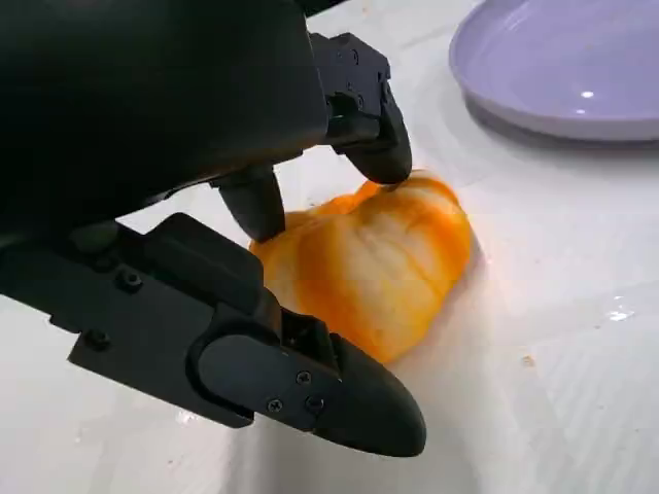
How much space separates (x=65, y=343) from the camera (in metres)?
0.257

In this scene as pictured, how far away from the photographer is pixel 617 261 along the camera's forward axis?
0.518ft

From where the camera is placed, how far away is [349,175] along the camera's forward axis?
25.9 centimetres

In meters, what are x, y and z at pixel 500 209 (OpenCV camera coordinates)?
(0.080, -0.019, 0.196)

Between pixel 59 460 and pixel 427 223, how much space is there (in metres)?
0.209

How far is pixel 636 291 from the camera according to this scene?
0.484 ft

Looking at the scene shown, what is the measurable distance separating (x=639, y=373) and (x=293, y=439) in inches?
4.86

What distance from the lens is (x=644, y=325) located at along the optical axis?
0.454ft

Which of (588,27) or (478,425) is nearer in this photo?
(478,425)

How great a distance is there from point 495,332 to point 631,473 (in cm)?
5.7

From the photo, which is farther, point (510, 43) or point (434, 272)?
point (510, 43)

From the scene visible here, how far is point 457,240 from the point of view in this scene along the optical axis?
164mm

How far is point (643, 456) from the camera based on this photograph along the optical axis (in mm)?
116

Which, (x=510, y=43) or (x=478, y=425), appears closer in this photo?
(x=478, y=425)

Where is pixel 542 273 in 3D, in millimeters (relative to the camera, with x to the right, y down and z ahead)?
(85, 10, 167)

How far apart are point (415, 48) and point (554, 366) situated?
297 millimetres

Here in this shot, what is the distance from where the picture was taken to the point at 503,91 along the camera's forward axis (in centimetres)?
24.6

